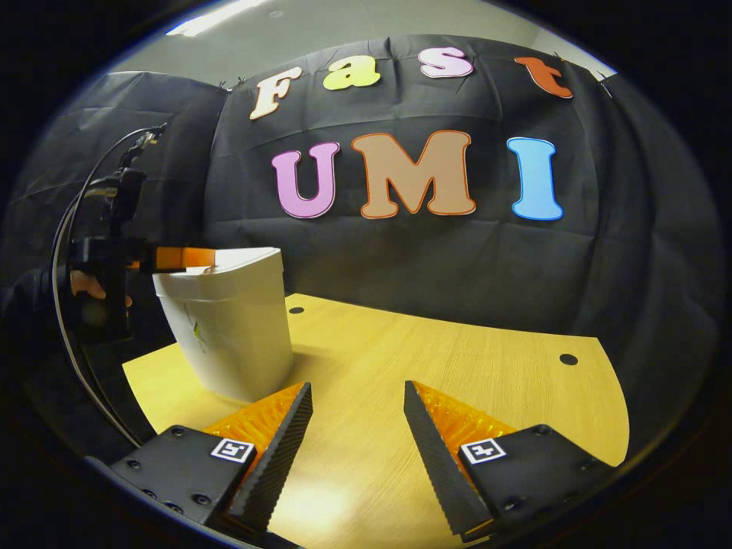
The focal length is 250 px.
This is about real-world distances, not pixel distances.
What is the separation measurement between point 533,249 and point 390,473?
66.7 centimetres

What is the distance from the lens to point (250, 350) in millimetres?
337

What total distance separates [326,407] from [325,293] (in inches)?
22.09

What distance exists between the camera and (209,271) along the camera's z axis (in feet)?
0.92

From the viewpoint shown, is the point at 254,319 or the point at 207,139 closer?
the point at 254,319

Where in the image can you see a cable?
(56, 267)

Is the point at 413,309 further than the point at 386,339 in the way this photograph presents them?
Yes

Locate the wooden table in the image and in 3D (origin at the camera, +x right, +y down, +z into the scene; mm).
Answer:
[484,381], at (239, 232, 417)

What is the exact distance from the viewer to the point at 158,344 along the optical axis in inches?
37.38

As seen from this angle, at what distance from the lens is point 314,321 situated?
71.5 cm

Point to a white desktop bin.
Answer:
[229,328]

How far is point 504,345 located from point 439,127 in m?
0.69

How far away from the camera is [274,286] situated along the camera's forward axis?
39.0 cm

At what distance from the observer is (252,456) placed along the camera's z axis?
0.06m

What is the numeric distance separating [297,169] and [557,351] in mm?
1020

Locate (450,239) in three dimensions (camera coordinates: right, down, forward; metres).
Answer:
(0.235, -0.117, 0.673)

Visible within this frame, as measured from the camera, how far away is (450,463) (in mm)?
59

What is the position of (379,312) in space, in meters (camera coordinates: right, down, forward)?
(0.043, 0.131, 0.774)

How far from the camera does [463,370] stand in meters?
0.47
